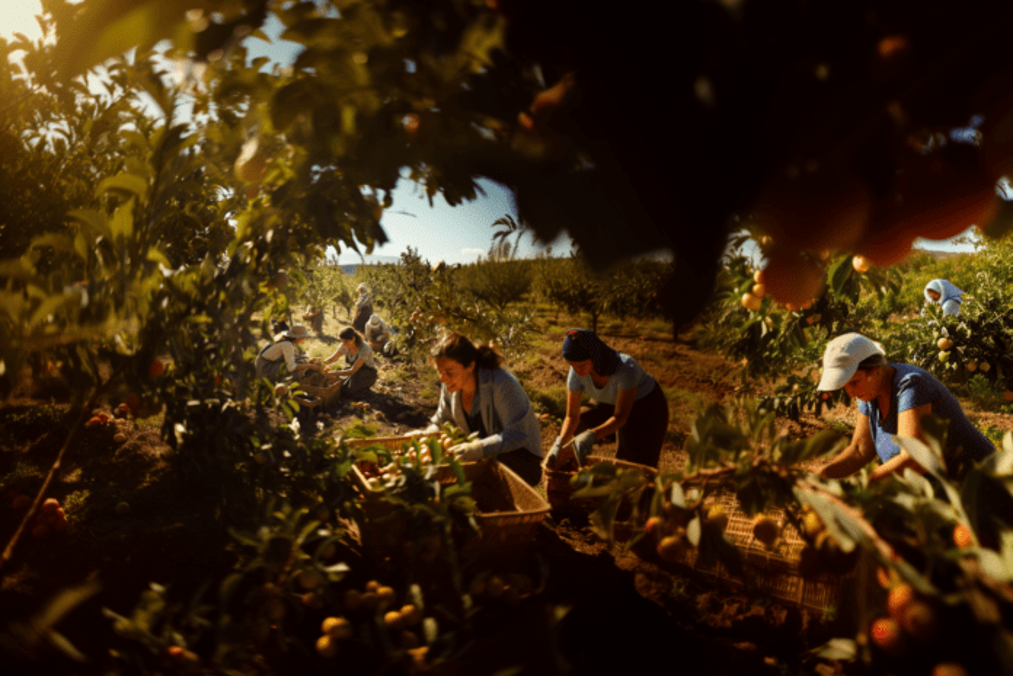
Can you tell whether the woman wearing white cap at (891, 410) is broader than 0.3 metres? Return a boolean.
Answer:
True
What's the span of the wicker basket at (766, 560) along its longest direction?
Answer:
Approximately 0.64 metres.
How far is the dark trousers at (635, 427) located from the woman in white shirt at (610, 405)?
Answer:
Approximately 0.17 metres.
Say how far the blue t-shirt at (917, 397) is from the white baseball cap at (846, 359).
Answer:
Approximately 0.26 metres.
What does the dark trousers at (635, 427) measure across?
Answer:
Approximately 0.41 metres.
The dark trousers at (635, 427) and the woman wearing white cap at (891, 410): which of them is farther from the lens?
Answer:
The dark trousers.
